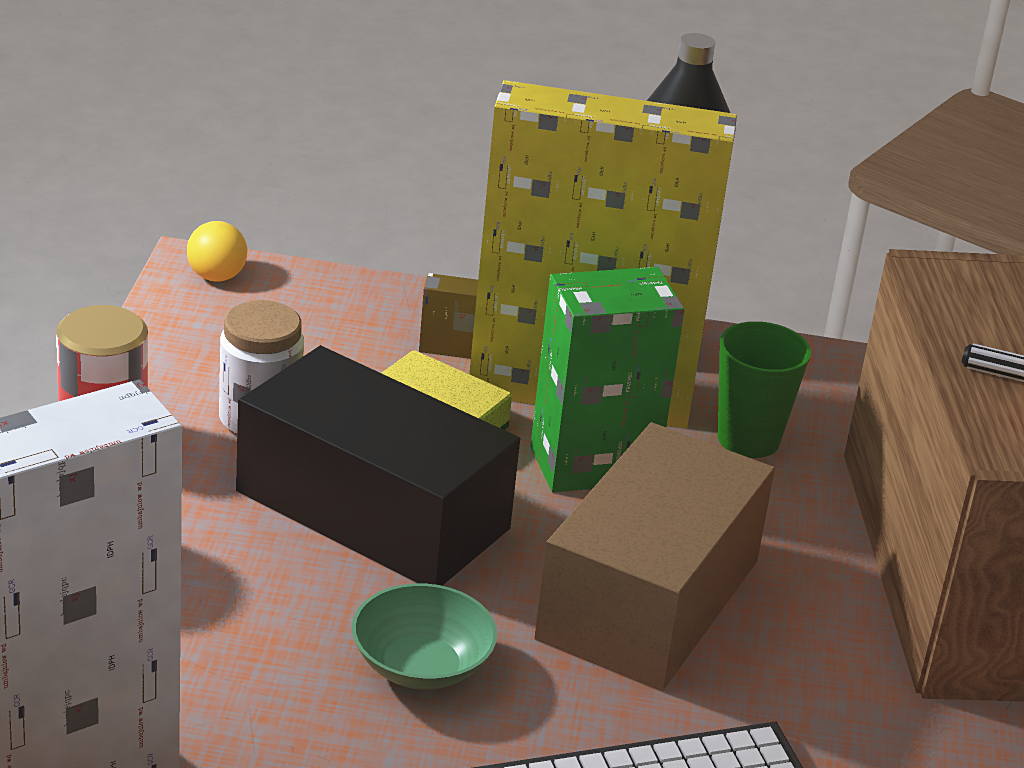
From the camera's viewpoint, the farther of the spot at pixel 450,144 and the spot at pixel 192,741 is the spot at pixel 450,144.
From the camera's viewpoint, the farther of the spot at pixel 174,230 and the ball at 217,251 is the spot at pixel 174,230.
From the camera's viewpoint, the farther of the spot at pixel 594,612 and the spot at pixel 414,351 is the spot at pixel 414,351.
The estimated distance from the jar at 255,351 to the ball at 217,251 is 0.25 m.
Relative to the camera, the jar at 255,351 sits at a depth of 1.87 m.
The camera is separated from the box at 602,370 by 1.84 m.
